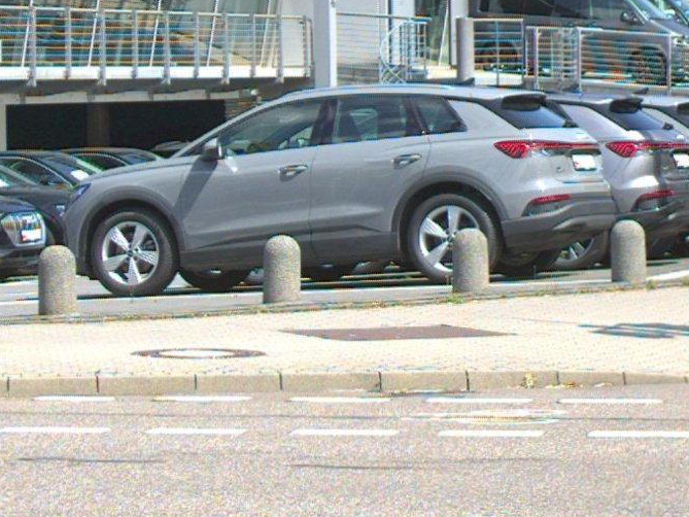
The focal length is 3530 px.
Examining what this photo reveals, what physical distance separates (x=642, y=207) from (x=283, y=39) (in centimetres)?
3230

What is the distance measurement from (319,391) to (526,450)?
3.31 meters

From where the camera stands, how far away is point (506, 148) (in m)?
27.7

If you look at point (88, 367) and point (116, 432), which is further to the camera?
point (88, 367)

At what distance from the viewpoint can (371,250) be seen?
92.2 ft

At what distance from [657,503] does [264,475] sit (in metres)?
1.99

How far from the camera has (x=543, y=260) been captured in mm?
29254

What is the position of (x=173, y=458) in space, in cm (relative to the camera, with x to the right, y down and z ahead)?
(-76, 89, 1579)

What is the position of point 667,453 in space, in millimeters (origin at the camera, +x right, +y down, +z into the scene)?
(1419, 851, 15629)

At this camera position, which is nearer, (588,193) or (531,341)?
(531,341)

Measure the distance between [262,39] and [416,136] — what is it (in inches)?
1237

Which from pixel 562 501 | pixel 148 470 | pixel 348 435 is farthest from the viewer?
pixel 348 435

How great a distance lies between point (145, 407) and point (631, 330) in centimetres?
494

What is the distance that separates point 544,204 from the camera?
27548 mm

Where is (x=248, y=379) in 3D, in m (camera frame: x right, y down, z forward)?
(-0.52, 0.66, 19.34)

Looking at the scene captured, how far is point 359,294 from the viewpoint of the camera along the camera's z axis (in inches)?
1061

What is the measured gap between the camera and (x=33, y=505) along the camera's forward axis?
13899 mm

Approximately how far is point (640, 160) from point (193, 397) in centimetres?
1164

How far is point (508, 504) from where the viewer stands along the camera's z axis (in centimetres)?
1380

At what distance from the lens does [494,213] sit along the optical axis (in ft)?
91.6

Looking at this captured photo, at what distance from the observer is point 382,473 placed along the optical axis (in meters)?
15.1

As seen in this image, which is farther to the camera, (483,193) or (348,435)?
(483,193)

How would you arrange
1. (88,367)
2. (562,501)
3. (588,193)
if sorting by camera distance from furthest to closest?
(588,193), (88,367), (562,501)
